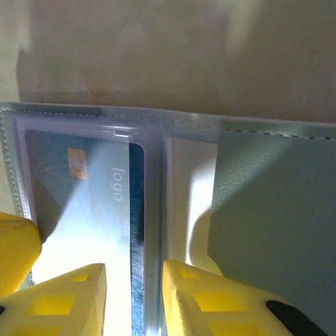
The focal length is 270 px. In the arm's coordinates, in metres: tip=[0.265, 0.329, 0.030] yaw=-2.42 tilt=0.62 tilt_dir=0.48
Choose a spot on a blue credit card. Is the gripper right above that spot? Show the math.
Blue credit card: at (93, 203)
Going straight down, the gripper lands at: (139, 270)
Gap right in the picture ~ -0.018 m
Gap up in the picture ~ 0.021 m
Picture right, in the arm's axes = (cos(yaw), sin(yaw)) = (cos(-2.42), sin(-2.42)) = (-0.751, -0.661)
Picture up, in the arm's axes = (-sin(yaw), cos(yaw)) = (0.661, -0.751)
Move = gap right * picture right + gap up * picture up = -0.018 * (-0.751, -0.661) + 0.021 * (0.661, -0.751) = (0.027, -0.004) m
Target = tip + move = (0.265, 0.329) + (0.027, -0.004) = (0.292, 0.325) m
Length of the move = sqrt(0.027**2 + (-0.004)**2) = 0.027 m
Lined up (within 0.02 m)? 0.027 >= 0.02, so no
